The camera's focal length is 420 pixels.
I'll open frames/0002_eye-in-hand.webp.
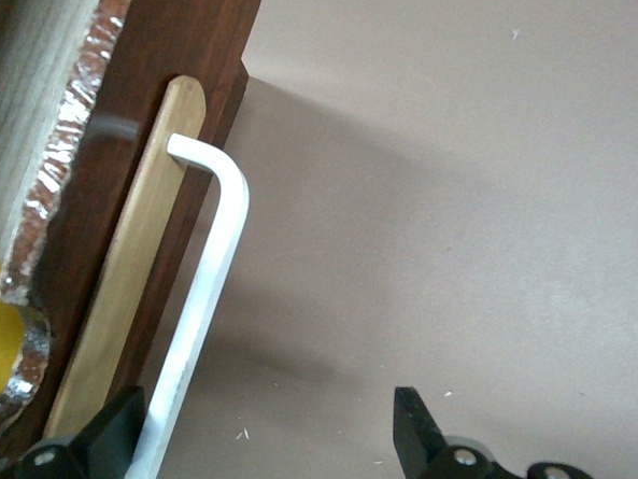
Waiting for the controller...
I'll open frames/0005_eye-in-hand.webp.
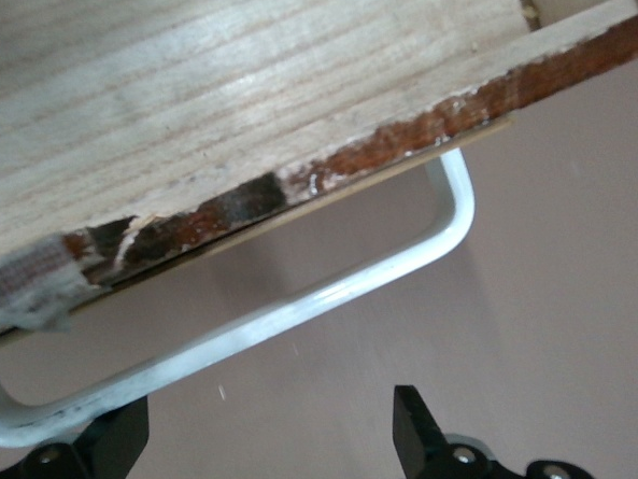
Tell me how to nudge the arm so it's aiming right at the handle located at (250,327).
0.1 inches to the left and 1.7 inches up to line up with the handle located at (250,327).
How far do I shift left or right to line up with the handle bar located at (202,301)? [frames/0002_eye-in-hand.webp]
0.8 inches to the left to line up with the handle bar located at (202,301).
